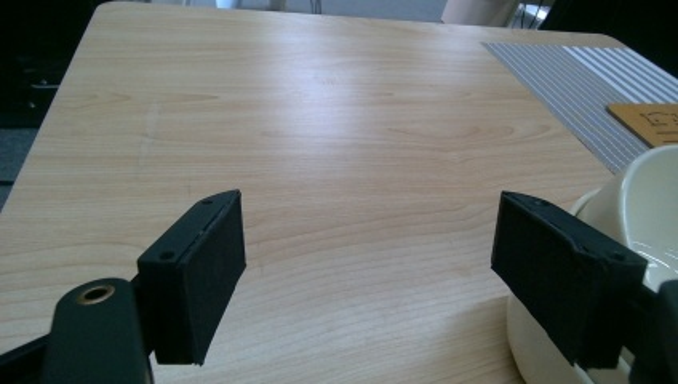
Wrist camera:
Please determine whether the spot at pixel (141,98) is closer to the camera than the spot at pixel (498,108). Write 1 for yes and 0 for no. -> 1
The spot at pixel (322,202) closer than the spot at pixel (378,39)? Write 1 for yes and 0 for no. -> 1
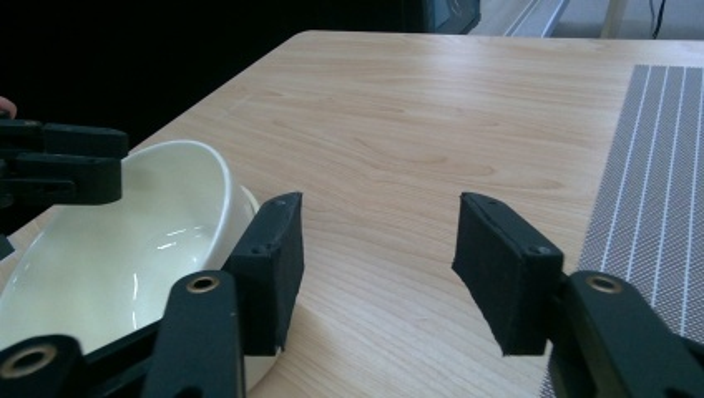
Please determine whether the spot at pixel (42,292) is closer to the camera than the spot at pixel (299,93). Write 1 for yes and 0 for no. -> 1
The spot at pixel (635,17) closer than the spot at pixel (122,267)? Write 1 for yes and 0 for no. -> 0
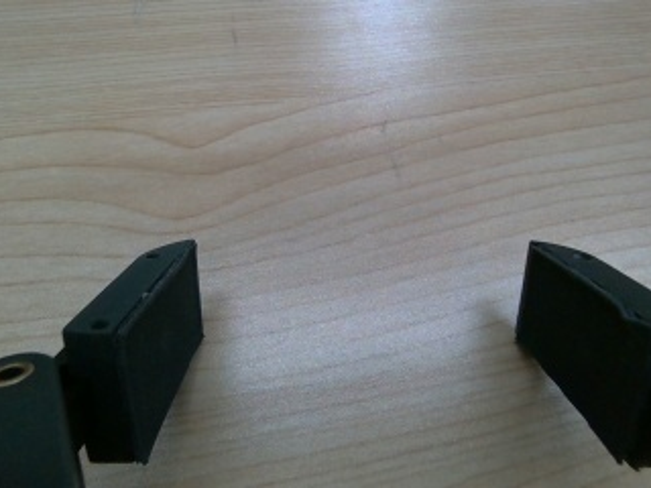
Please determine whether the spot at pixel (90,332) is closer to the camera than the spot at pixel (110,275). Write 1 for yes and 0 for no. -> 1
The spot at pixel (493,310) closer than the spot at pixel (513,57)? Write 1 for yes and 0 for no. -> 1
